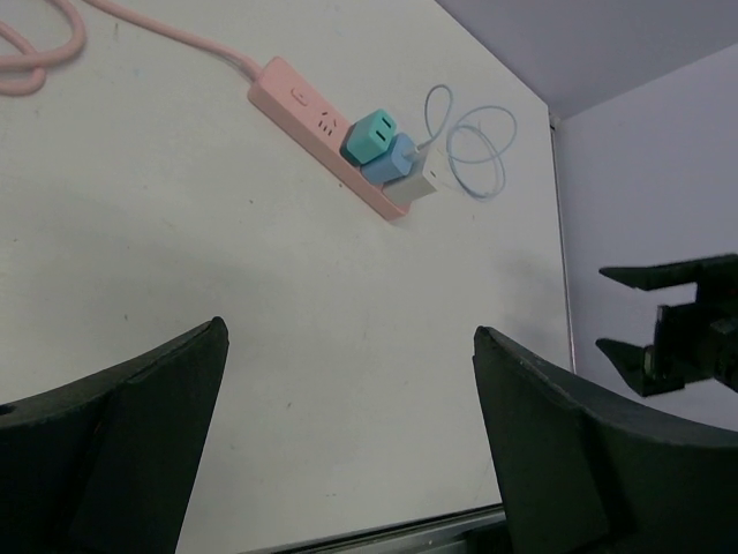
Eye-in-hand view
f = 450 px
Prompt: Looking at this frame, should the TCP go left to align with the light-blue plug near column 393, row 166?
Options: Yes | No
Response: No

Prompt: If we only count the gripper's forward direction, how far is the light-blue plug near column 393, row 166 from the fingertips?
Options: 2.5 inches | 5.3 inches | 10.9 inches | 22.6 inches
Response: 10.9 inches

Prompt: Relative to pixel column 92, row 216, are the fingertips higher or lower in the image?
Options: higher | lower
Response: lower

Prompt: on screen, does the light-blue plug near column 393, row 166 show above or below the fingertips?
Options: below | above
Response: above

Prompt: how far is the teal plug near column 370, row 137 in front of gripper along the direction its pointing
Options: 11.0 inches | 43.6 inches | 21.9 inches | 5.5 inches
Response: 11.0 inches

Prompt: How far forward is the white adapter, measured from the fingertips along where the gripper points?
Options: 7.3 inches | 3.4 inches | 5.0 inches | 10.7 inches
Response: 10.7 inches

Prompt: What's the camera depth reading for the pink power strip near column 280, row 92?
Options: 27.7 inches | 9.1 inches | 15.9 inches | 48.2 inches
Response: 15.9 inches

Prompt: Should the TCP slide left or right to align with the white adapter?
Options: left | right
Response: right

